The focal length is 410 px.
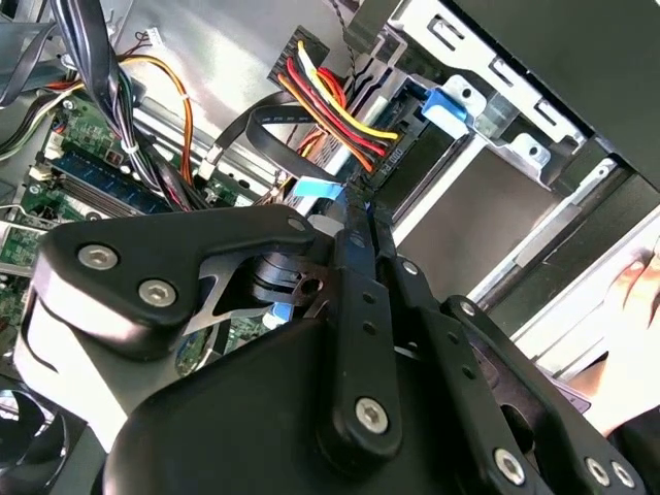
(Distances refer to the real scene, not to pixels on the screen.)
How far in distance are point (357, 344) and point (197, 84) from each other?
10.36 inches

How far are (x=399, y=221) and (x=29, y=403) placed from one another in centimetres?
32.7

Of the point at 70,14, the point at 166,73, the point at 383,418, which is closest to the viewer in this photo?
the point at 383,418

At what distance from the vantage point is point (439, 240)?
0.26 m

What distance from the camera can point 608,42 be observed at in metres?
0.12

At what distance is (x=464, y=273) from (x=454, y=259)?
0.02 metres

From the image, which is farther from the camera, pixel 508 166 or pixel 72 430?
pixel 72 430

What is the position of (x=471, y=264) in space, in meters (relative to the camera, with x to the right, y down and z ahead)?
(0.076, 0.010, 0.218)

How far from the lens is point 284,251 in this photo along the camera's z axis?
106 mm

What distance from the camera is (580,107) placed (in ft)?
0.44

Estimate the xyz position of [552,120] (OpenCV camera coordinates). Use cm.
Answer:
(7.7, -4.3, 13.9)

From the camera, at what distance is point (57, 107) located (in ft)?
0.87

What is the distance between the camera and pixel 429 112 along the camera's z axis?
0.467 ft

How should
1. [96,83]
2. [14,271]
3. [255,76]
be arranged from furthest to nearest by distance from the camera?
[14,271]
[255,76]
[96,83]

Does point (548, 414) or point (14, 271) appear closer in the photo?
point (548, 414)

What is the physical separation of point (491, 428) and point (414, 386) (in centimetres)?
1.7

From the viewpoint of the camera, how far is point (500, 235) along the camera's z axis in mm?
206

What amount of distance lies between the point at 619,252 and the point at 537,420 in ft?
1.16

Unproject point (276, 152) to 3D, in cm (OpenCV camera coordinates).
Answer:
(-2.1, -3.8, 16.6)

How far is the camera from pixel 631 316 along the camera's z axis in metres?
0.38

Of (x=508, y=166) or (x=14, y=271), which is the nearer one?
(x=508, y=166)

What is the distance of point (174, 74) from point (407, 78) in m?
0.18

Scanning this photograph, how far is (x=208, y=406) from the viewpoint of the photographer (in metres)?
0.06
